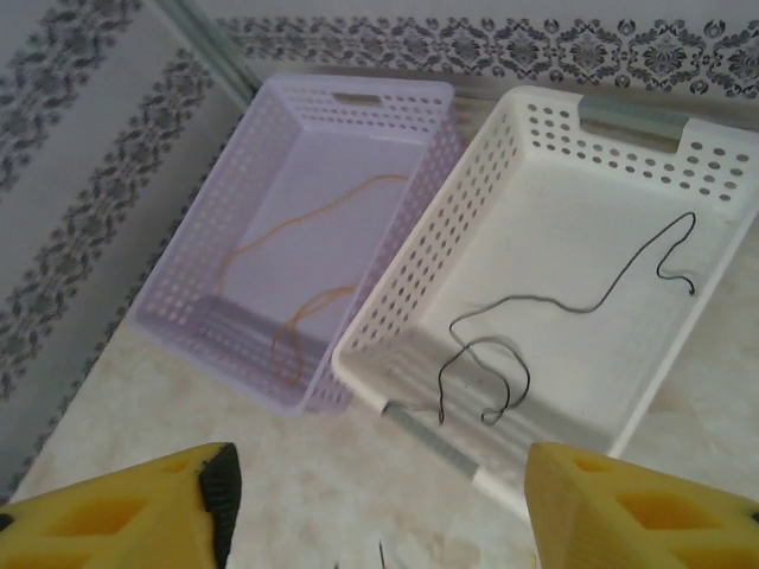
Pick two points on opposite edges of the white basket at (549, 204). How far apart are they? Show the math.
Real size ~ 29.7 cm
Edge pixels: (443, 453), (663, 113)
Apparent size = sqrt((663 - 443)**2 + (453 - 113)**2) = 405 px
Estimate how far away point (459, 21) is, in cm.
44.0
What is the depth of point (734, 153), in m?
0.32
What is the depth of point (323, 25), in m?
0.54
